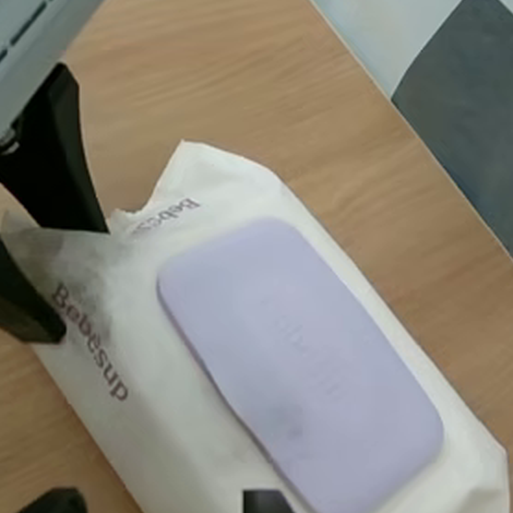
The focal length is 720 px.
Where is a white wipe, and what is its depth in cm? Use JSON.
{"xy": [122, 366], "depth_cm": 25.0}
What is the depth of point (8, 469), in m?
0.284
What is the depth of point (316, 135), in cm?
41.1
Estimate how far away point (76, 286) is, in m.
0.256
